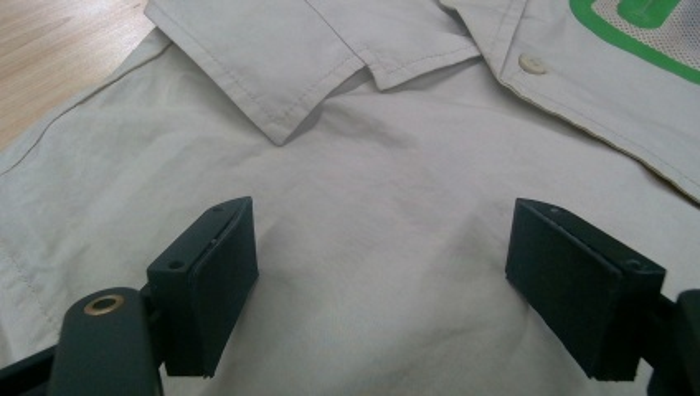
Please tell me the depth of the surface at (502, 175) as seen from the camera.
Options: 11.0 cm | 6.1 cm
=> 11.0 cm
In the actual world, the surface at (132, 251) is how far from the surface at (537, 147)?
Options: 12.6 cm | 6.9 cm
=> 12.6 cm
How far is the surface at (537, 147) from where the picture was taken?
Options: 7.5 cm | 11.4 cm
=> 11.4 cm
